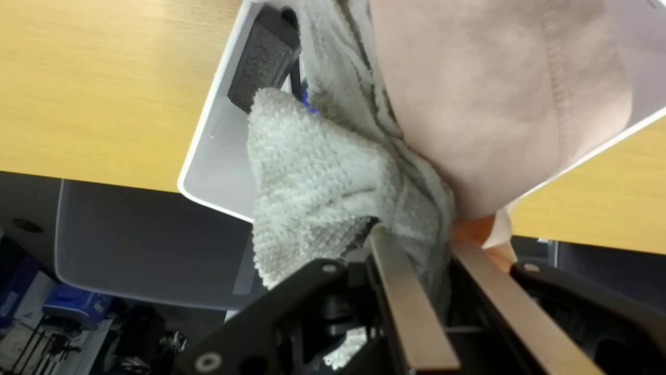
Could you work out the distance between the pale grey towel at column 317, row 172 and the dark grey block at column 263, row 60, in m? approx 0.309 m
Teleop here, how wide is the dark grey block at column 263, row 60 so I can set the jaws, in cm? My estimate is 5.3 cm.
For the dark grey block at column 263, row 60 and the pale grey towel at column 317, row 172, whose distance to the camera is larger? the dark grey block
